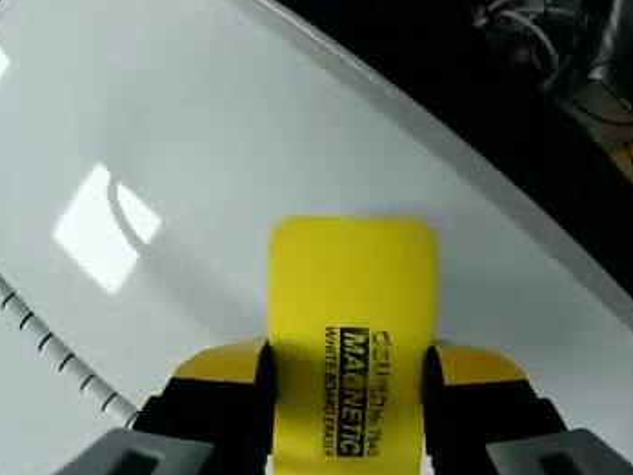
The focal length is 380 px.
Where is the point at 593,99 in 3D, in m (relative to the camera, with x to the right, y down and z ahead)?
(0.684, -0.319, 0.718)

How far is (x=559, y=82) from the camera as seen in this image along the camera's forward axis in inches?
30.41

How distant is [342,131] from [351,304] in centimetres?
10.4

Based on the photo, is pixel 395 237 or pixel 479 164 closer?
pixel 395 237

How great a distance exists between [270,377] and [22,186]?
18.7cm

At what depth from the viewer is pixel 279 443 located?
108 millimetres

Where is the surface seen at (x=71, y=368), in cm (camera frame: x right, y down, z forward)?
(-14.1, 8.0, 18.0)

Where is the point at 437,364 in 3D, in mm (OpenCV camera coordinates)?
(32, 36, 97)

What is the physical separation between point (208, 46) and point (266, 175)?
78 millimetres

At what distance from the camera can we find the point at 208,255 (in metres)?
0.18

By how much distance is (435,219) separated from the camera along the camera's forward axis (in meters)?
0.19

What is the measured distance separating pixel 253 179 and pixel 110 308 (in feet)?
0.34

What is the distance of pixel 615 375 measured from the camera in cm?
19.3

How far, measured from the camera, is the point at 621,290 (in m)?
0.19

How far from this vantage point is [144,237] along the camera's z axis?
0.591 feet

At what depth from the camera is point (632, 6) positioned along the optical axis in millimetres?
652

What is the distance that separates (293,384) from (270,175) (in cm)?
10.6

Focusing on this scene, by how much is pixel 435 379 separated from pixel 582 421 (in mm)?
199

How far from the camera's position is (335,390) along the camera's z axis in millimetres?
106

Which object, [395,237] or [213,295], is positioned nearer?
[395,237]

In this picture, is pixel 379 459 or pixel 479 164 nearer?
pixel 379 459
